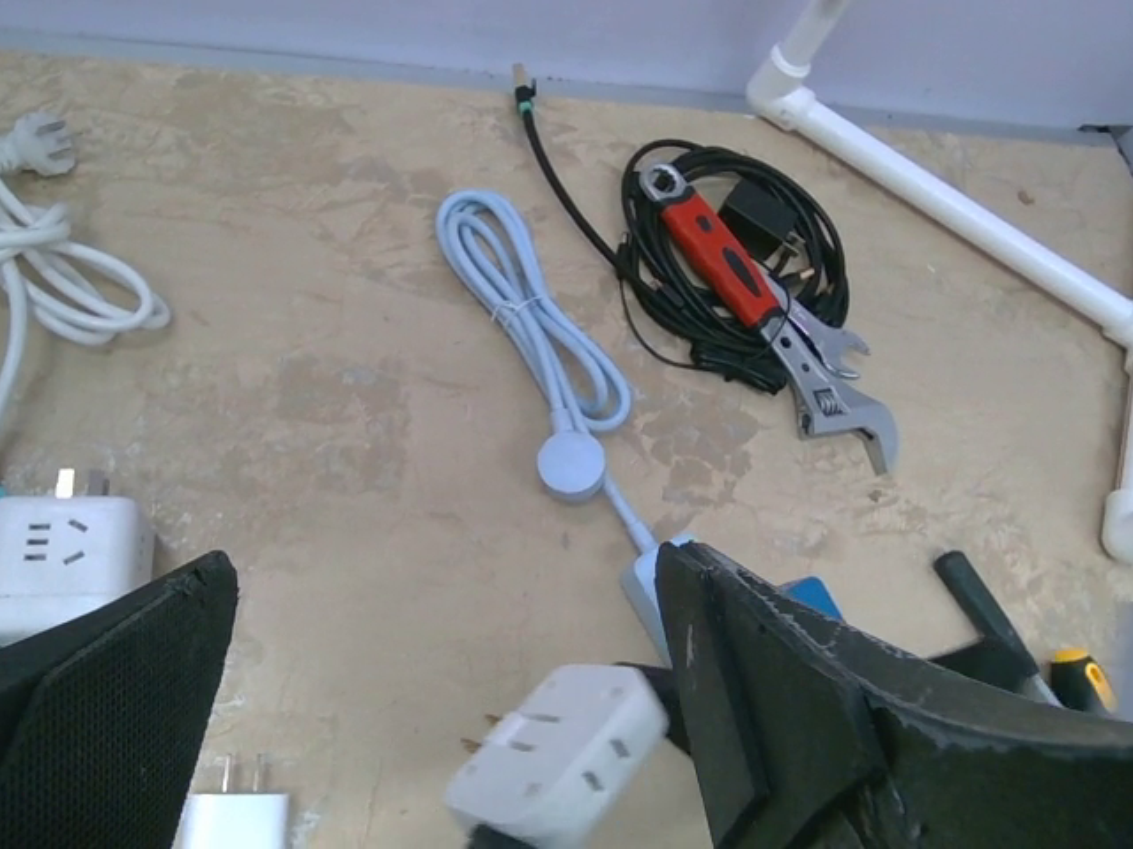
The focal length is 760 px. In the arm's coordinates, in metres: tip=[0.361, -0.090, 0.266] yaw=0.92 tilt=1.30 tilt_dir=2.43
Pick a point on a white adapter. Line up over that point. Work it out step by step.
White adapter: pixel (547, 770)
Spot straight below the gripper: (366, 700)
Offset right in the picture ≈ 0.041 m
Offset up in the picture ≈ -0.036 m
Picture right, in the arm's axes = (cos(yaw), sin(yaw)) = (cos(0.92), sin(0.92)) = (0.606, 0.796)
Picture up, in the arm's axes = (-sin(yaw), cos(yaw)) = (-0.796, 0.606)
Move = offset right × picture right + offset up × picture up = 0.041 × (0.606, 0.796) + (-0.036) × (-0.796, 0.606) = (0.054, 0.011) m
New position = tip + move = (0.361, -0.090) + (0.054, 0.011) = (0.415, -0.079) m
Length of the move = √(0.054² + 0.011²) = 0.055 m
Already lined up (within 0.02 m)? 0.055 ≥ 0.02, so no
